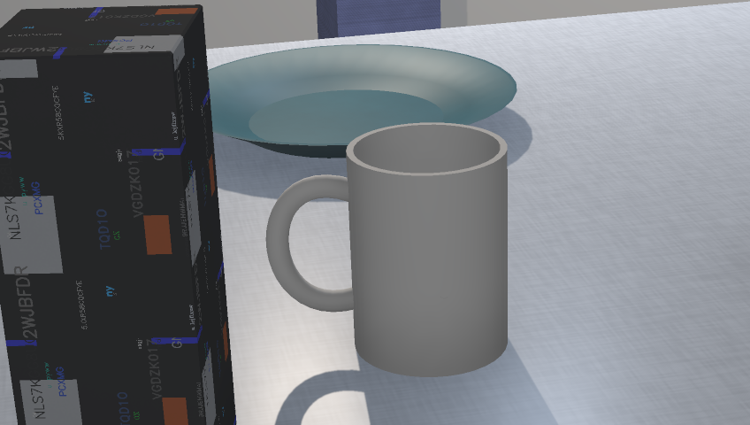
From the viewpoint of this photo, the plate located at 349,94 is 98 centimetres away.
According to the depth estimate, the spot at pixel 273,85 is 99 centimetres from the camera.
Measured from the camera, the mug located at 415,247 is 59 centimetres away.
